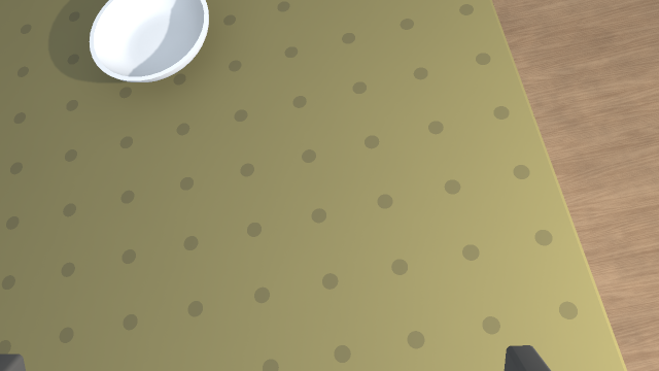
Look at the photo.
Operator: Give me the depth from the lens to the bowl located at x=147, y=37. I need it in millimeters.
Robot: About 367 mm
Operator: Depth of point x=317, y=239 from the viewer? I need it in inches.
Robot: About 11.8 in
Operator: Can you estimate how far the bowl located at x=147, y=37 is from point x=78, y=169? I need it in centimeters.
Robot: About 10.0 cm
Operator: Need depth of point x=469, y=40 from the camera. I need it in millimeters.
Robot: About 330 mm
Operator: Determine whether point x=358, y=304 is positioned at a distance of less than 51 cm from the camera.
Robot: Yep
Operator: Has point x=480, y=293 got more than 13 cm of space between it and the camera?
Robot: Yep
